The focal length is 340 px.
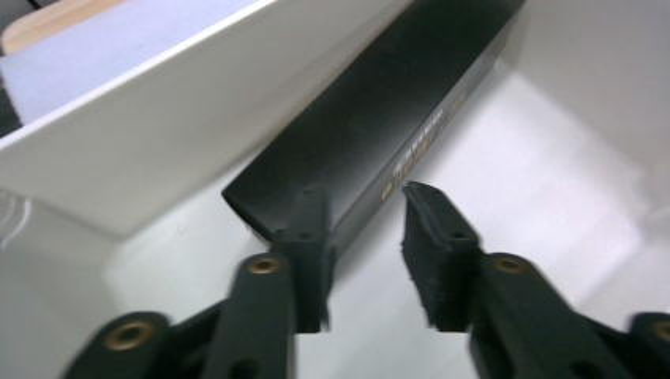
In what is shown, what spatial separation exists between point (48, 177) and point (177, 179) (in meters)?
0.059

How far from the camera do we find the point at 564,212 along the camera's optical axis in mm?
191

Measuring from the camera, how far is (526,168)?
0.664 ft

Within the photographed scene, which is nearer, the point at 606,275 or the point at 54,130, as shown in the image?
the point at 54,130

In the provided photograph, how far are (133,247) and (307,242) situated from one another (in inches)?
6.47

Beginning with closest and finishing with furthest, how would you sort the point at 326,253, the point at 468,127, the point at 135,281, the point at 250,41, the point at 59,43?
the point at 326,253 → the point at 250,41 → the point at 135,281 → the point at 468,127 → the point at 59,43

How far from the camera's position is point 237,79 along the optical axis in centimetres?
17.4

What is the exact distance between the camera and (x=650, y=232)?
0.585 ft

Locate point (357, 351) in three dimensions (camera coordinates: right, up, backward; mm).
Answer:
(11, -82, -173)

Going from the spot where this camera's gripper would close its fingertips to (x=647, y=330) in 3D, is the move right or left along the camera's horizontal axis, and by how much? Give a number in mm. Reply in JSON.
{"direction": "right", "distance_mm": 40}

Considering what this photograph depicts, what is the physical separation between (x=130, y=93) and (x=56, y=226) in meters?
0.074

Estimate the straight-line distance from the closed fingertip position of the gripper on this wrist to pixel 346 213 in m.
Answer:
0.026

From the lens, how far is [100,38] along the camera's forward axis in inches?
10.30

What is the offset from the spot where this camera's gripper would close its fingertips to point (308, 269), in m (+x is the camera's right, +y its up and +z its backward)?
(-0.015, -0.010, 0.037)

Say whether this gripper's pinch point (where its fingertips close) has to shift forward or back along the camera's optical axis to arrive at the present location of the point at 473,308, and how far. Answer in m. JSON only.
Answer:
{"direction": "back", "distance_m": 0.040}

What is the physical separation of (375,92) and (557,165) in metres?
0.122

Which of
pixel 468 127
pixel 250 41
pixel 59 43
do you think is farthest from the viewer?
pixel 59 43

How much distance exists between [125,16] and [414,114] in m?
0.252

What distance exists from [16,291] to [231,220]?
0.095 metres

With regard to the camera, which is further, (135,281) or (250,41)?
(135,281)

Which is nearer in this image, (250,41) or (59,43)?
(250,41)

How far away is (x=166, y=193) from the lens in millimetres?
198

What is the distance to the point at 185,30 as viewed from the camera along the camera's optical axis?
10.31 inches

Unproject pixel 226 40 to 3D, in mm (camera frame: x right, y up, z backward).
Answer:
(-49, 68, -155)

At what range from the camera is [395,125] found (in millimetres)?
159

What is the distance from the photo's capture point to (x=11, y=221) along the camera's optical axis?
5.65 inches

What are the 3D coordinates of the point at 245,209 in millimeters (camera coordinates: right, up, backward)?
(-38, -8, -145)
